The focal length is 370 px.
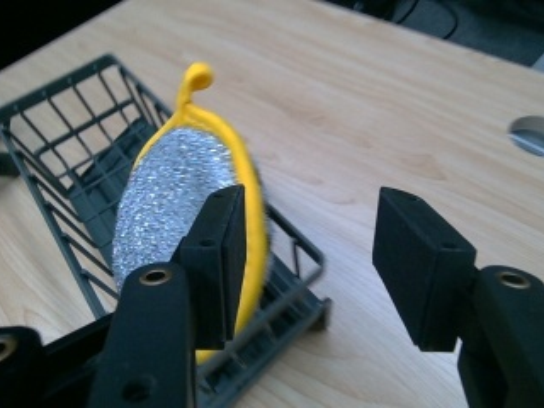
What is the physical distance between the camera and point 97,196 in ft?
1.027

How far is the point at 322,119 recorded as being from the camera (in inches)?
13.84

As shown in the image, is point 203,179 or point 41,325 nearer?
point 203,179

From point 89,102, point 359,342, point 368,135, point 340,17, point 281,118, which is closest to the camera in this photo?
point 359,342

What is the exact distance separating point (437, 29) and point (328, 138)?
141.5cm

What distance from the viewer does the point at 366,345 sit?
0.764ft

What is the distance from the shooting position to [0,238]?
318mm

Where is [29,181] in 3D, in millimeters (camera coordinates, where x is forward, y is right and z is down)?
(210, -136, -13)

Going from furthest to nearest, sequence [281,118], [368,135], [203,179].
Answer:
[281,118]
[368,135]
[203,179]

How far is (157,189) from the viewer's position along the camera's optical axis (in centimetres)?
19.5

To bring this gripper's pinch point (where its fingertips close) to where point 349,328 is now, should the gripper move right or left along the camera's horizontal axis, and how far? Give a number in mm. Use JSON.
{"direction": "right", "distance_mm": 39}

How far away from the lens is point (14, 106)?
0.820 ft

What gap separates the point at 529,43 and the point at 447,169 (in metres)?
1.433

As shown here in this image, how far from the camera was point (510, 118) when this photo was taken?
1.066 ft

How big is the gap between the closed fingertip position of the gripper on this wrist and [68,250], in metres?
0.133

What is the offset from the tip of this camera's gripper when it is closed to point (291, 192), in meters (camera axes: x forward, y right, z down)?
(0.196, 0.005, -0.016)

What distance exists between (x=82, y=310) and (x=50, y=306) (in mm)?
27

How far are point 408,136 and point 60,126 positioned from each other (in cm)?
35.2

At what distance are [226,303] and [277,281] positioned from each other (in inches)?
6.41

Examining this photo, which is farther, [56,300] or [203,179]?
[56,300]

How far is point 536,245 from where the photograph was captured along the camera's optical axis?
10.11 inches

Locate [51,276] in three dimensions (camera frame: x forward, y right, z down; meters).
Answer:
(0.292, -0.172, 0.056)

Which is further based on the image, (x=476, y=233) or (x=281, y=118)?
(x=281, y=118)

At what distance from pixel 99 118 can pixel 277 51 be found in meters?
0.217

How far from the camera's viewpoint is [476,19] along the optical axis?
1.453 m

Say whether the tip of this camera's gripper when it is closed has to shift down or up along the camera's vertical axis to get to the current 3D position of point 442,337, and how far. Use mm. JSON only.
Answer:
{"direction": "down", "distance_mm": 22}

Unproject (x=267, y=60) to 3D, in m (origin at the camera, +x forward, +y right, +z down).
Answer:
(0.415, -0.005, -0.161)
